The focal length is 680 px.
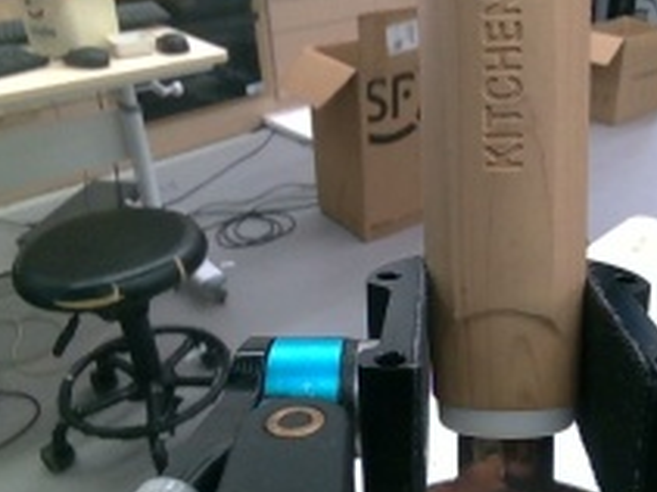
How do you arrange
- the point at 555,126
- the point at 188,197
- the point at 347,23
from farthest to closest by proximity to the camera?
the point at 347,23, the point at 188,197, the point at 555,126

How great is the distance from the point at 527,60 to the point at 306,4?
312.1 cm

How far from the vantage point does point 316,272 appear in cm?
194.8

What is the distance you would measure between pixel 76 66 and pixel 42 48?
0.471 ft

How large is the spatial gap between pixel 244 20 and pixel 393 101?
121.0cm

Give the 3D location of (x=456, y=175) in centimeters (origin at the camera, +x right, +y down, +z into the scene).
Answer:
(1.6, -0.9, 8.2)

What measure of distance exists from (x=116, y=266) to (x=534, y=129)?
1148 millimetres

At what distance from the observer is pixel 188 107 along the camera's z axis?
2.833 metres

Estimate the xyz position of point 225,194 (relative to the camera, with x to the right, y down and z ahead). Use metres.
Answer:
(-0.341, -0.175, 2.440)

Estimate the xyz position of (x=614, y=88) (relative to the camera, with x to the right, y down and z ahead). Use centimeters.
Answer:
(124.9, -69.0, 282.7)

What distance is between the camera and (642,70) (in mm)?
2863

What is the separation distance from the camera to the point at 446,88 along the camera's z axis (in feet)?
0.275

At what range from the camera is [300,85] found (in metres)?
1.988

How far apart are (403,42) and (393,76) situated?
0.308 feet

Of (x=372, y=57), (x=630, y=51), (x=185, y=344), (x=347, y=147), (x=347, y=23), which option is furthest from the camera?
(x=347, y=23)

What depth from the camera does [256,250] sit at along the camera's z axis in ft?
6.807

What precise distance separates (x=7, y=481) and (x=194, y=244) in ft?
1.963

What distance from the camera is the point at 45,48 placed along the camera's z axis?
159.4cm

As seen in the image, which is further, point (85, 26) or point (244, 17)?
point (244, 17)

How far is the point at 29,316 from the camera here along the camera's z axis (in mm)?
1873

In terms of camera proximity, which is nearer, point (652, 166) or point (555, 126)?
point (555, 126)

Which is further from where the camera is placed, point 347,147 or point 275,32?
point 275,32

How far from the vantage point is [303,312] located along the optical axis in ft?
5.835
